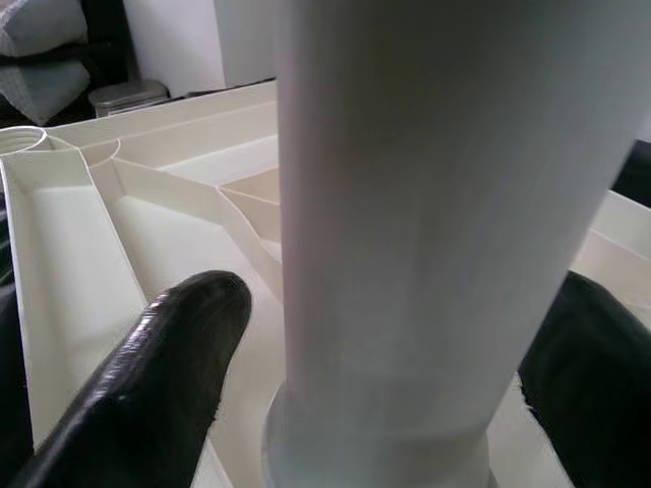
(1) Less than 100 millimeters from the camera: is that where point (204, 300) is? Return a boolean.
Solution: true
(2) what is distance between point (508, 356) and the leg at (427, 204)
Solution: The leg at (427, 204) lies at a distance from point (508, 356) of about 36 millimeters.
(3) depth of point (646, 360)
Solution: Point (646, 360) appears at a camera distance of 64 millimeters.
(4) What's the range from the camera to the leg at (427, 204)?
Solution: The leg at (427, 204) sits 48 millimeters from the camera.
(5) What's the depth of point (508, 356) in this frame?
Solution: The camera sees point (508, 356) at a depth of 68 millimeters.
